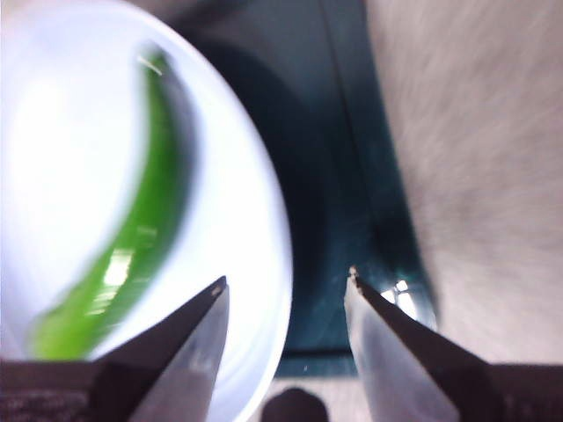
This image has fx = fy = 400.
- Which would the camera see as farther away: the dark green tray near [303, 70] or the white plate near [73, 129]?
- The white plate is the farther one.
